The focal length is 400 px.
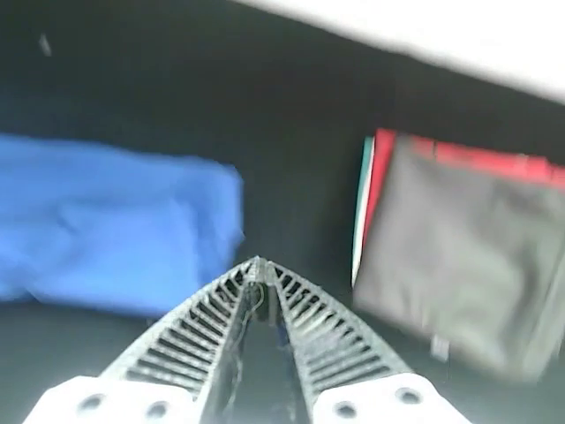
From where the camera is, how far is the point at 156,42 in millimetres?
422

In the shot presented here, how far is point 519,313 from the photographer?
12.83 inches

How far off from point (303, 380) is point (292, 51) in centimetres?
41.0

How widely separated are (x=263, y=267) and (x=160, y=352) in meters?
0.047

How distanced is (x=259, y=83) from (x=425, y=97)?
0.183 meters

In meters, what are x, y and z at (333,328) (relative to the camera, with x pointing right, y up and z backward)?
(0.013, -0.030, -0.097)

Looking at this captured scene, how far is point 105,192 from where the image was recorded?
36.4cm

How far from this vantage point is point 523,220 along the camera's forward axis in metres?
0.351

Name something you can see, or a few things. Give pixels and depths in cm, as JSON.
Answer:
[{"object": "grey shirt", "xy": [468, 238], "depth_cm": 34.2}, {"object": "red shirt", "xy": [477, 157], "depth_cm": 36.5}]

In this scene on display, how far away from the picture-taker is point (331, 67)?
0.439 meters

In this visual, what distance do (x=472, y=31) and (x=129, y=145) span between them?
1.243ft

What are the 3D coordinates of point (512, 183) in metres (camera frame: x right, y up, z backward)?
(0.209, 0.019, -0.361)

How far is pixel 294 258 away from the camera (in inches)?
14.42

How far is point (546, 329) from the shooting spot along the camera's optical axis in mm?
322

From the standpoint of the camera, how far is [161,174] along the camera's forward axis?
0.375m
